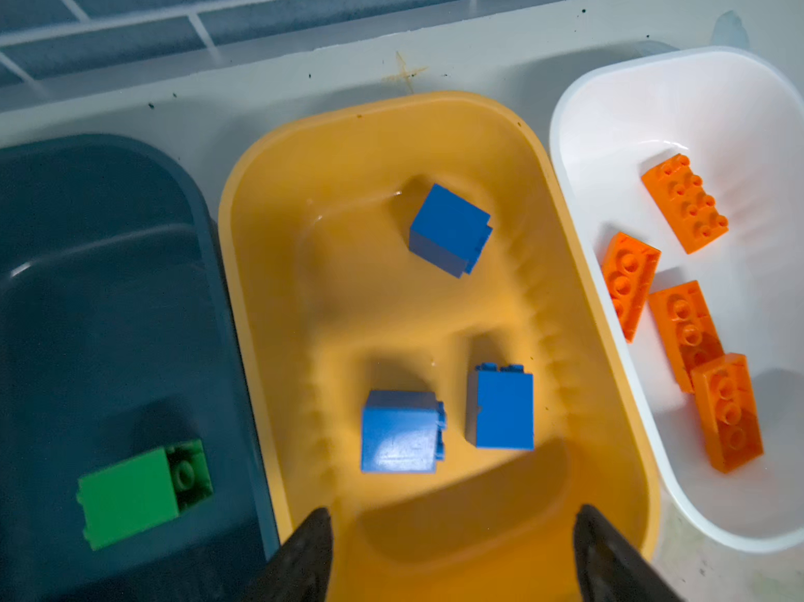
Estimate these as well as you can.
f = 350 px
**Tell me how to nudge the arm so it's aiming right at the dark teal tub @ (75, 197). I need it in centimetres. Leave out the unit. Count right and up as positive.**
[-19.2, 6.0]

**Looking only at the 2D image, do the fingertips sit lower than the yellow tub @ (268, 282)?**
yes

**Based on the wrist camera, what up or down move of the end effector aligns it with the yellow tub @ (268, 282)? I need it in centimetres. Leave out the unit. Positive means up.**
2.1

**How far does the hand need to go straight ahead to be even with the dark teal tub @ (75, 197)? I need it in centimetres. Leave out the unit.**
12.8

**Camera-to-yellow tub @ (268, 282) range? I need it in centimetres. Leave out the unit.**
18.3

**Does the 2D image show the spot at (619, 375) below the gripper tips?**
no

